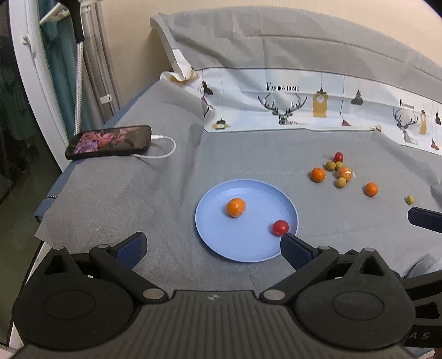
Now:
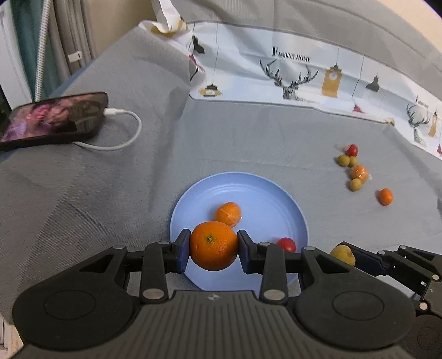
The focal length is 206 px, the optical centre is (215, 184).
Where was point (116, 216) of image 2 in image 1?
[159, 203]
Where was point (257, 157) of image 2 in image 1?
[258, 170]
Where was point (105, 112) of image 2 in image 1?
[151, 137]
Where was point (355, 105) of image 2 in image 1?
[344, 120]
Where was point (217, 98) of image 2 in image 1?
[226, 130]
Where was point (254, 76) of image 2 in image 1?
[254, 109]
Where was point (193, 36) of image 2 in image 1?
[203, 81]
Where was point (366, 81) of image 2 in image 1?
[349, 97]
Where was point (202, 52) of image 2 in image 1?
[211, 93]
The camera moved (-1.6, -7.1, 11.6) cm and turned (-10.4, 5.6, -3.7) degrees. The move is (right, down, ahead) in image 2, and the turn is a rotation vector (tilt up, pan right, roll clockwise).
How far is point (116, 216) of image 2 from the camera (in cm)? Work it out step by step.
In image 1: (159, 203)
Lens distortion: too large to triangulate
Estimated depth ≈ 20.7 cm
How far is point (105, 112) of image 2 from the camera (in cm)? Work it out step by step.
In image 1: (151, 137)
Lens distortion: too large to triangulate
Estimated depth ≈ 19.2 cm
